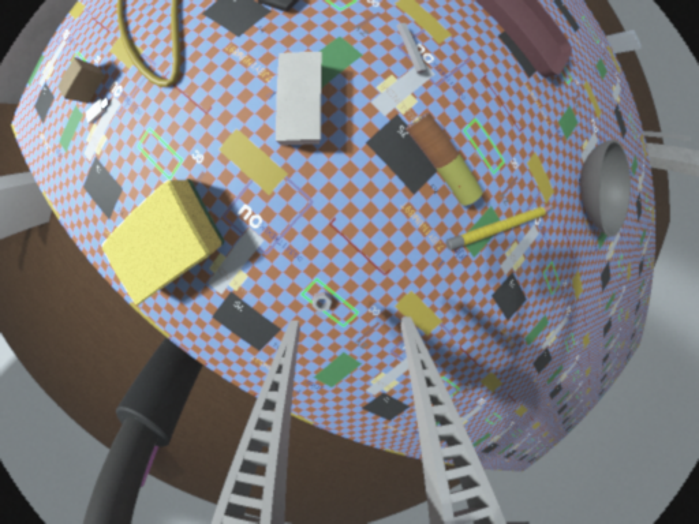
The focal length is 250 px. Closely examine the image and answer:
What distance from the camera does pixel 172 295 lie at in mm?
172

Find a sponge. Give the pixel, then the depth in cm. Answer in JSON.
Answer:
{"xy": [161, 239], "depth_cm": 12.7}

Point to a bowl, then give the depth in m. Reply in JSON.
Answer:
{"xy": [609, 186], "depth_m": 0.184}

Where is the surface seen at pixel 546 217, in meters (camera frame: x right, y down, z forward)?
(0.203, -0.046, 0.198)

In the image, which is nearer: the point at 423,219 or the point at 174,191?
the point at 174,191

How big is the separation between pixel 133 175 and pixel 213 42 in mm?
119

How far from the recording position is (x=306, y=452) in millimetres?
1626

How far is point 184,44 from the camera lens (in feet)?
0.356

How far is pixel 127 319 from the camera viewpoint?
1060mm

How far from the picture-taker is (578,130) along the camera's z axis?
0.171m

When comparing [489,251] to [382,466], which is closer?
[489,251]

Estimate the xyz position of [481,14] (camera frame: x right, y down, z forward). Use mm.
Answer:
(121, -228, 124)

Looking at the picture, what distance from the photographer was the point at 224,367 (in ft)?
0.661

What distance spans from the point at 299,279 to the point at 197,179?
107mm

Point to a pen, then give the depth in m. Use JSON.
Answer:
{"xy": [496, 228], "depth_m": 0.183}

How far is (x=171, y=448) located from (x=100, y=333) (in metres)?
1.411

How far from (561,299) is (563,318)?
0.042 metres

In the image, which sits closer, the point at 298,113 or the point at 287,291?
the point at 298,113

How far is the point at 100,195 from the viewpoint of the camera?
0.133m

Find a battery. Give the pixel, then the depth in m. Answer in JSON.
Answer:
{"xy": [445, 158], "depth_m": 0.149}

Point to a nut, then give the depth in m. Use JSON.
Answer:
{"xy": [321, 306], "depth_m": 0.190}

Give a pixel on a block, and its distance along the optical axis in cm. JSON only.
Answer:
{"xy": [298, 98], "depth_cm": 12.4}

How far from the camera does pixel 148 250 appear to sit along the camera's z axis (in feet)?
0.418
